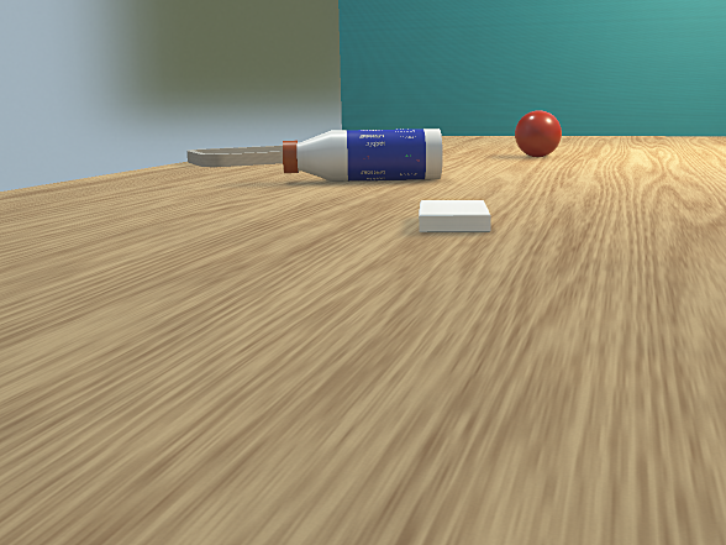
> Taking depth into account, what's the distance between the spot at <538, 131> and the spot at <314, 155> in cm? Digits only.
34
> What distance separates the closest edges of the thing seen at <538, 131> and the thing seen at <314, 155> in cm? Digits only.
22
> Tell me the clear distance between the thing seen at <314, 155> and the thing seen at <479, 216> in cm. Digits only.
19
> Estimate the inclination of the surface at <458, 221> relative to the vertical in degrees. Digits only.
2
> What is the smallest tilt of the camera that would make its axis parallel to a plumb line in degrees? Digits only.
77
